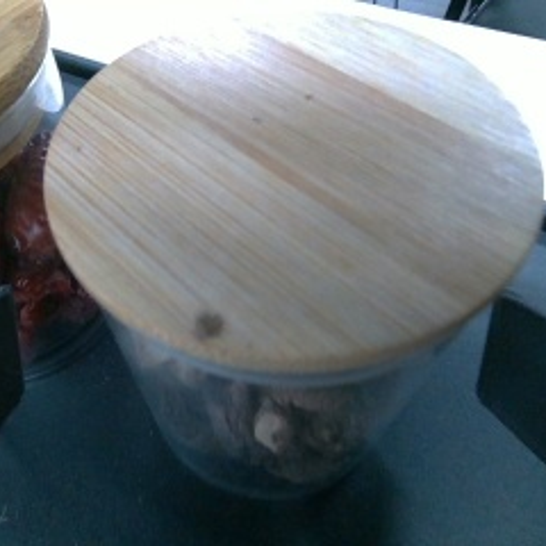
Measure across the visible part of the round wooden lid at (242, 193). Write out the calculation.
True size ≈ 6.4 cm
Endpoints: (46, 193), (540, 193)
Size in the image = 540 - 46 = 494 px
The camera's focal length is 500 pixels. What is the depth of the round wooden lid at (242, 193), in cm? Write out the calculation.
Depth = focal length · true size / size in the image = 500 · 6.4 / 494 = 6.5 cm
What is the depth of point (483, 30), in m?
0.26
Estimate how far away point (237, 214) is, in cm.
6.3
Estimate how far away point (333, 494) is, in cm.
12.3
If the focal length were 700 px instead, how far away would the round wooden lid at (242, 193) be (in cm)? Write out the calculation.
Depth = focal length · true size / size in the image = 700 · 6.4 / 494 = 9.1 cm
